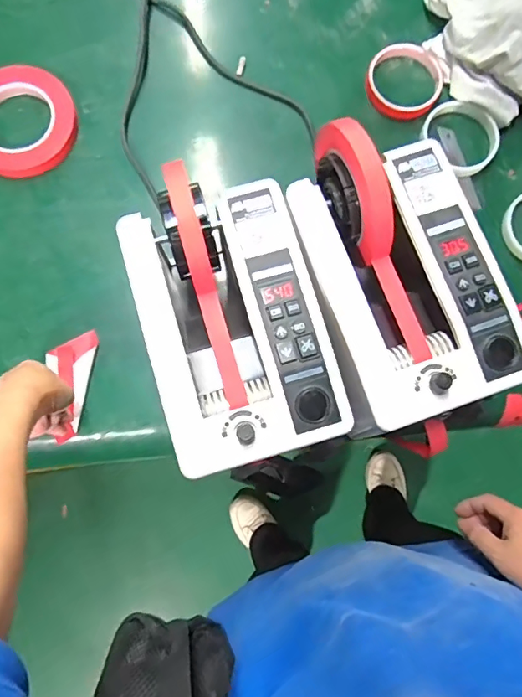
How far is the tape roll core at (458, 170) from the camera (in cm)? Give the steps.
Edges: (437, 106), (490, 163)
Real size: about 8.6 cm
Size in the image = sqrt((490 - 437)^2 + (163 - 106)^2) = 78 px
Focal length: about 490 px
Depth = focal length * real size / size in the image = 490 * 8.6 / 78 = 54.0 cm
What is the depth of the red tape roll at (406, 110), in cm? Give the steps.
Edges: (365, 82), (443, 82)
Real size: about 8.8 cm
Size in the image = 443 - 365 = 78 px
Depth = focal length * real size / size in the image = 490 * 8.8 / 78 = 55.3 cm
